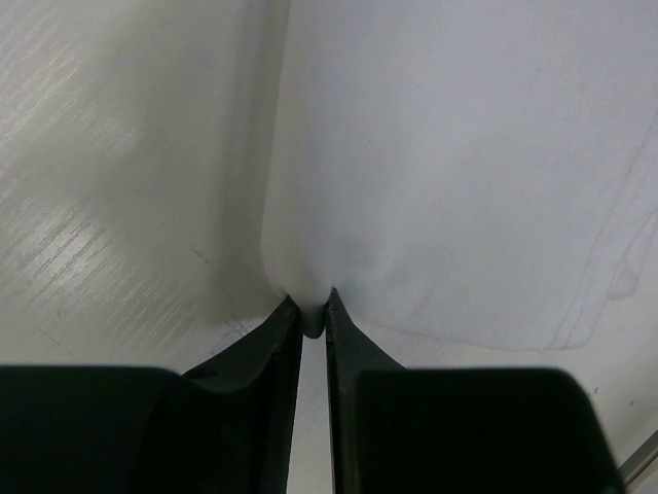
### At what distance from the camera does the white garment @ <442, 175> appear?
The camera is 148 mm from the white garment @ <442, 175>.

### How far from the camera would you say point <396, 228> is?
Estimated at 149 mm.

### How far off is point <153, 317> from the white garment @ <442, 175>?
About 113 mm, straight-line.

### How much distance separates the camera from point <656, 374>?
Roughly 242 mm.

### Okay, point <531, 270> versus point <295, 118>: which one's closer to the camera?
Point <295, 118>, by the look of it.

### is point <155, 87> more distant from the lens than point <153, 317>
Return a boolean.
False

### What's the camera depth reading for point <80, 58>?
Looks like 106 mm.

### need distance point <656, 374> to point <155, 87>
Looks like 303 mm.

